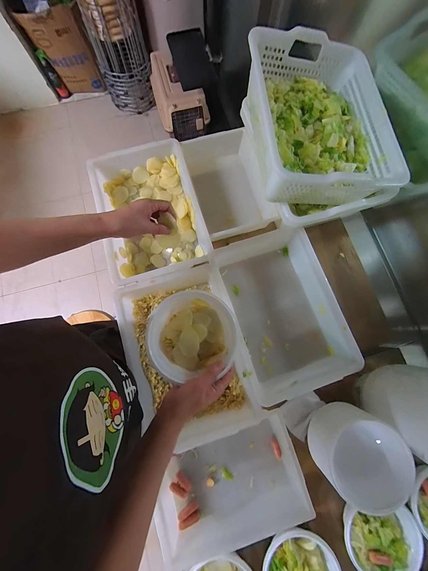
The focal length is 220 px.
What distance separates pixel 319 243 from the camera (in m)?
0.71

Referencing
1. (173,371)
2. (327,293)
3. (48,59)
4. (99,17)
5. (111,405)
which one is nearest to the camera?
(111,405)

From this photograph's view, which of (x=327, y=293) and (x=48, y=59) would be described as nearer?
(x=327, y=293)

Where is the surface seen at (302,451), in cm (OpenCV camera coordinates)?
(23.1, 43.0, 56.6)

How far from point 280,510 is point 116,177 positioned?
3.273 ft

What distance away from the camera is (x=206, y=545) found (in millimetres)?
489

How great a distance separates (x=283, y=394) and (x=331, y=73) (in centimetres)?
89.5

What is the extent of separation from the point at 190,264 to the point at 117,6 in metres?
2.23

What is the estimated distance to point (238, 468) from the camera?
56.0 centimetres

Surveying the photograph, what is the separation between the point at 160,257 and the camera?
673mm

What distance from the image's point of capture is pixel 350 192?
1.655 ft

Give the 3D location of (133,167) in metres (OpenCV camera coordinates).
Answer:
(-0.256, -0.375, 0.694)

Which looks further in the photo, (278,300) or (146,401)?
(278,300)

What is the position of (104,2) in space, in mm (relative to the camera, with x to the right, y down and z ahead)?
(-792, -2039, 1571)

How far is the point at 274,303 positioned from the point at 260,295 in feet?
0.16

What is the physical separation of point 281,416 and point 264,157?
65.6 cm

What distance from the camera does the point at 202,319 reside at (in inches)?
16.34

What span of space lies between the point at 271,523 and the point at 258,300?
0.52 metres

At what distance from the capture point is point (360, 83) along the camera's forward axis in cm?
59.5

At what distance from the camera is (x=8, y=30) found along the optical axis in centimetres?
151.4

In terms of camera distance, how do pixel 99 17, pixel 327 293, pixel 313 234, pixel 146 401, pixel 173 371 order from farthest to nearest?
pixel 99 17, pixel 313 234, pixel 327 293, pixel 146 401, pixel 173 371

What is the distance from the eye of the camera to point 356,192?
1.673 ft

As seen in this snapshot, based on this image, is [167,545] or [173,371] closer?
[173,371]
